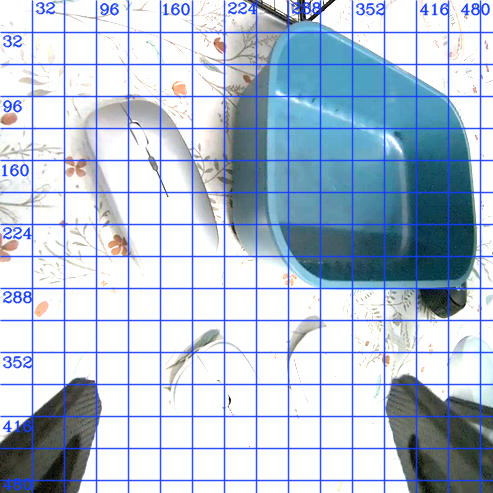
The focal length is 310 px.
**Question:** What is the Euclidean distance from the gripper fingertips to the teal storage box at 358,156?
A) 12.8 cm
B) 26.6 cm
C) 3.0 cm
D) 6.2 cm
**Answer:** B

